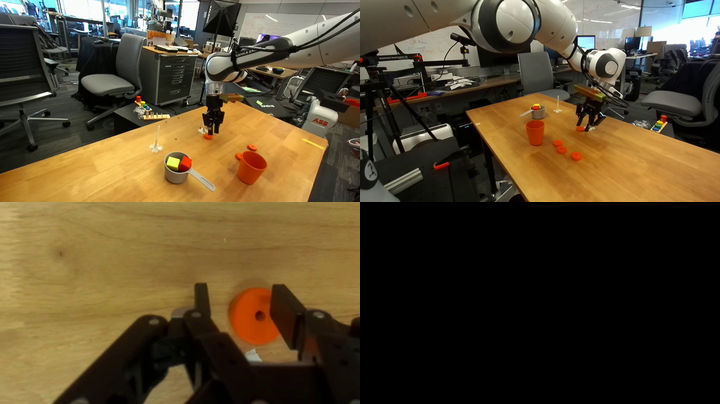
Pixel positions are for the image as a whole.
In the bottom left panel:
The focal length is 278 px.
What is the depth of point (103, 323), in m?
0.17
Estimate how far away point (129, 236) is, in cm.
17.6
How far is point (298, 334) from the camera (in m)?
0.13
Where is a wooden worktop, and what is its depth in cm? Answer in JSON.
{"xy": [135, 257], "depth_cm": 17.6}
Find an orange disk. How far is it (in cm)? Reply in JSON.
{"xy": [251, 321], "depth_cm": 17.8}
